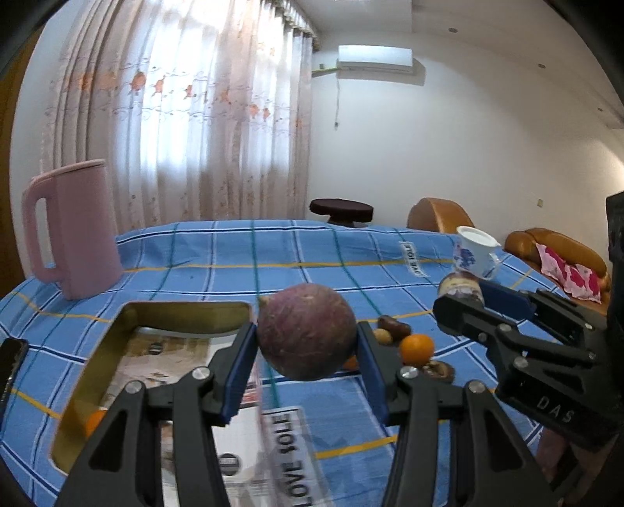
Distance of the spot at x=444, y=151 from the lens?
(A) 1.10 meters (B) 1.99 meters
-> (B)
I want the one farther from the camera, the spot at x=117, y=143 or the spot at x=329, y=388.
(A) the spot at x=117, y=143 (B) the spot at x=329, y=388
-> (A)
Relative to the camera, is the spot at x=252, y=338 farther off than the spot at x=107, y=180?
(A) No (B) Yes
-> (A)
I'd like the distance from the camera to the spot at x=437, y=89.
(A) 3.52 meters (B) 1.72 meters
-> (B)
